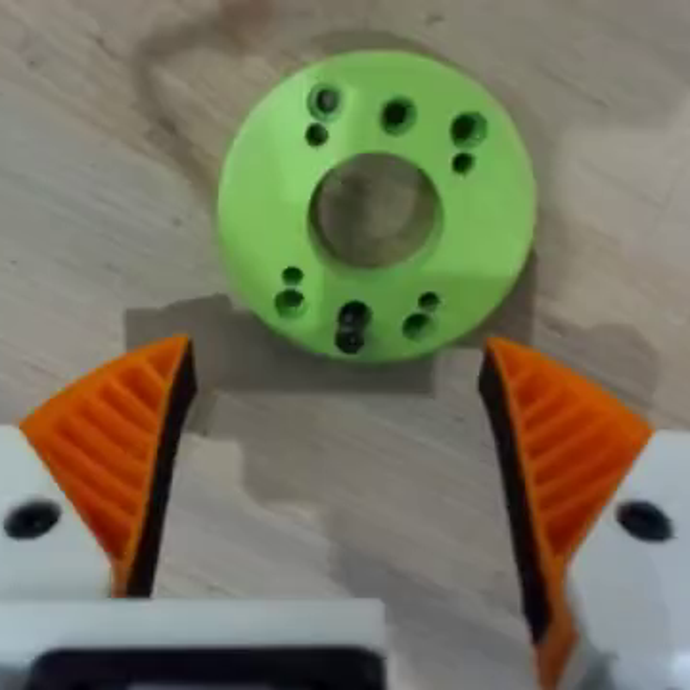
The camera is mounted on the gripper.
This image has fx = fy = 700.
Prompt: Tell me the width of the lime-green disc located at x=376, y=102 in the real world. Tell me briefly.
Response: 8.7 centimeters

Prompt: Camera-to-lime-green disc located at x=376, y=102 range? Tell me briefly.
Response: 18.4 centimeters from the camera.

